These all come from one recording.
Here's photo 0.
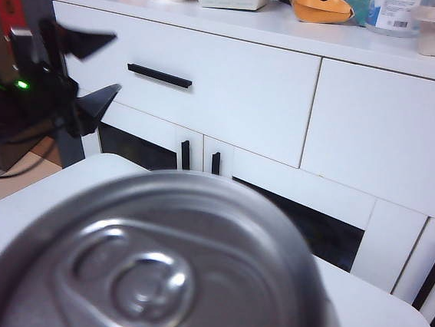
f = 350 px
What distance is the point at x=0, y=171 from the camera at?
Maybe 212.3 centimeters.
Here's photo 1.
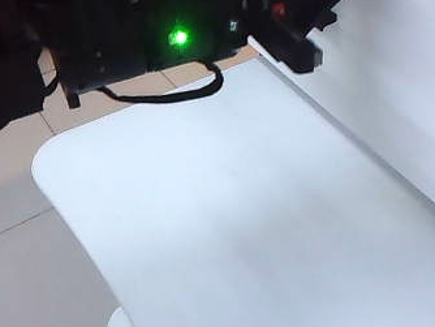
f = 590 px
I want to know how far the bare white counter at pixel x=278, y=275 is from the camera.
Depth: 52.7 centimeters.
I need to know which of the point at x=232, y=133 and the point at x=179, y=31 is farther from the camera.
The point at x=232, y=133.
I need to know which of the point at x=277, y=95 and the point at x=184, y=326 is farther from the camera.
The point at x=277, y=95 is the more distant one.
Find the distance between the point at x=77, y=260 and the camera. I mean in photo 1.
I'd estimate 153.8 centimeters.
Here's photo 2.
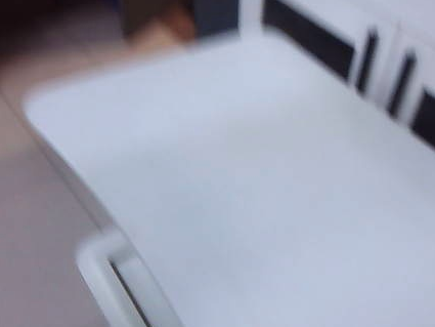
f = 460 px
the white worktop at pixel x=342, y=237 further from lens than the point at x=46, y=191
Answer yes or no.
no
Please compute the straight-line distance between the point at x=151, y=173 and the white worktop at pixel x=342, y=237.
~25.8 centimeters
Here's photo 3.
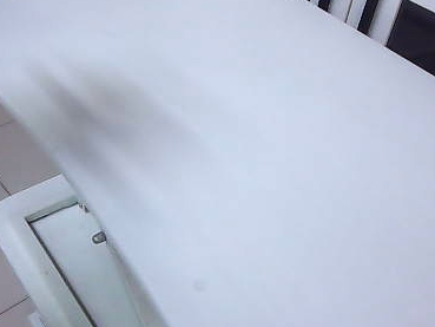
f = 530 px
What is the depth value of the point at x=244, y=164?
I'd say 51.6 centimeters.
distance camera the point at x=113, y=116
54.8 centimeters or so.
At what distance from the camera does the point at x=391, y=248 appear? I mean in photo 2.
It's about 53.6 centimeters away.
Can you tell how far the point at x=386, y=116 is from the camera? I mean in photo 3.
Looks like 59.5 centimeters.
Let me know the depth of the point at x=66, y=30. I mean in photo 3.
The camera is 65.7 centimeters from the point at x=66, y=30.
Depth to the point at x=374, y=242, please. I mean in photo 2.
Estimated at 54.4 centimeters.
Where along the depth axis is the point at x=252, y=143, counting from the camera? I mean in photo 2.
It's about 66.7 centimeters away.
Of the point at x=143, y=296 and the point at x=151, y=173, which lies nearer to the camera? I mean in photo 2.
The point at x=151, y=173 is in front.
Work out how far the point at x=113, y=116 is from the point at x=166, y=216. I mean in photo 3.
It's about 14.4 centimeters.
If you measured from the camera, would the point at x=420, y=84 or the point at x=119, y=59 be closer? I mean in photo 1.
Looks like the point at x=119, y=59.
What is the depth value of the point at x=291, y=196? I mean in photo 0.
Depth: 62.8 centimeters.
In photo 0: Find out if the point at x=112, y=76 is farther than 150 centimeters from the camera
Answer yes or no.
no
